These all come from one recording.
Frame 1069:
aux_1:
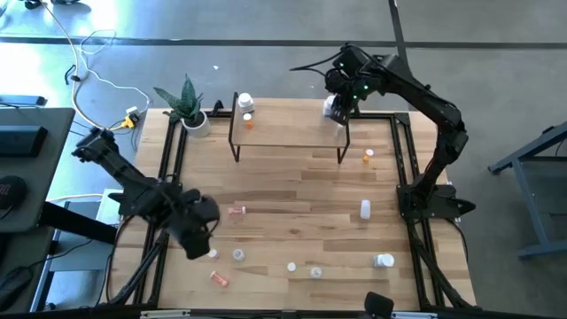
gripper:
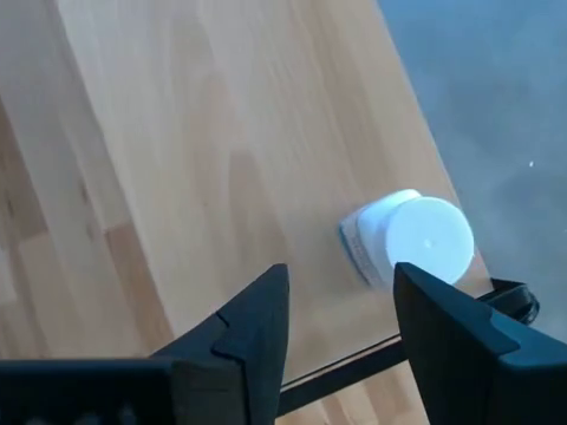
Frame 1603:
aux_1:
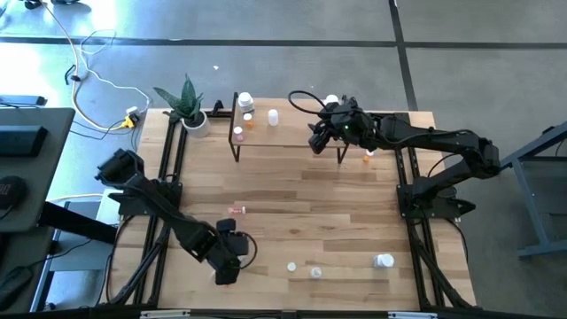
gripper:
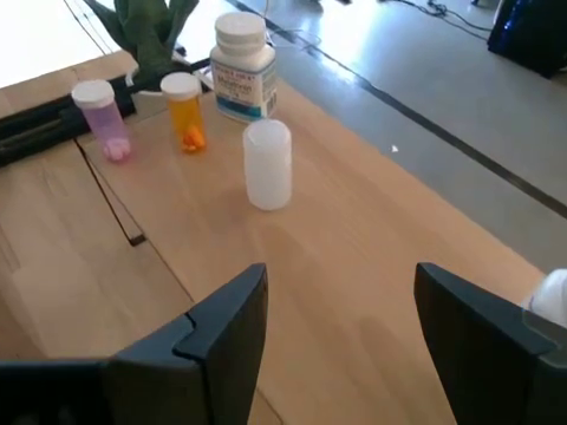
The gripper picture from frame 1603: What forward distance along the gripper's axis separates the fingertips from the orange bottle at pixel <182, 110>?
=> 20.2 cm
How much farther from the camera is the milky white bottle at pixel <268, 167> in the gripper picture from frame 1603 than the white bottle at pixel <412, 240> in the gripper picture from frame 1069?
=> 9.8 cm
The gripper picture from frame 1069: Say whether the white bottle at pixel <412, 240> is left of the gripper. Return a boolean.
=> false
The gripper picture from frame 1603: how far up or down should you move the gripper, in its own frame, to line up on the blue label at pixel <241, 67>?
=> up: 5.6 cm
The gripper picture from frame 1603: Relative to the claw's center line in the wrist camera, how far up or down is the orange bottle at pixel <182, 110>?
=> up: 2.6 cm
